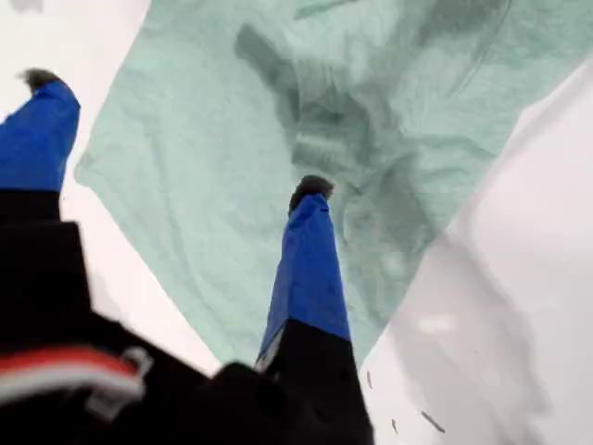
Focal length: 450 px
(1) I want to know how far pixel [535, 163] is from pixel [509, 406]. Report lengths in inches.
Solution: I get 5.8 inches.
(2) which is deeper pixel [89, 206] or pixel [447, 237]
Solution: Farther: pixel [89, 206]
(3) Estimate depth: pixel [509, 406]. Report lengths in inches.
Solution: Pixel [509, 406] sits about 10.8 inches away.
